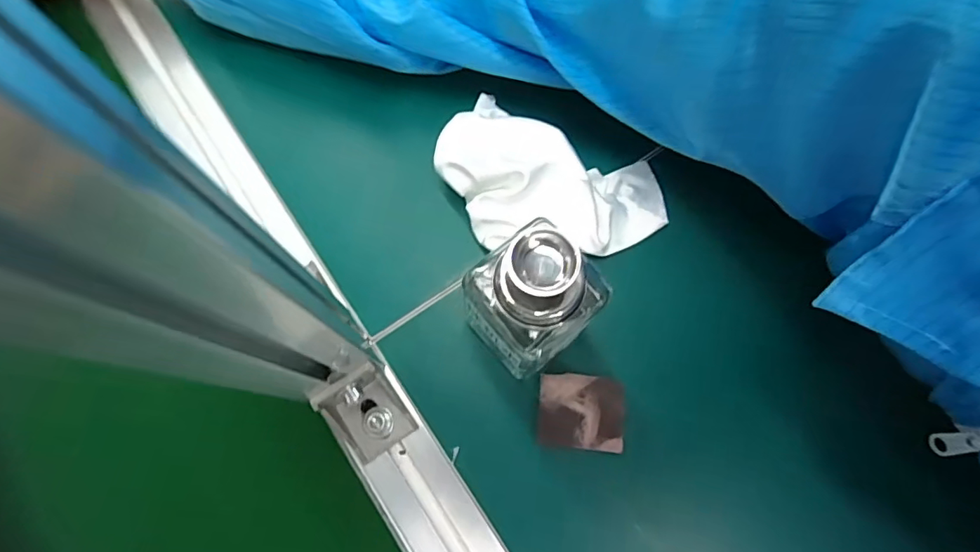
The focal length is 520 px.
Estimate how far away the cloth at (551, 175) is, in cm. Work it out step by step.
Edges: (442, 129), (665, 225)
Actual span ≈ 14.7 cm
Span in pixels = √((665 − 442)² + (225 − 129)²) = 243 px
Depth = focal length × actual span / span in pixels = 520 × 14.7 / 243 = 31.5 cm
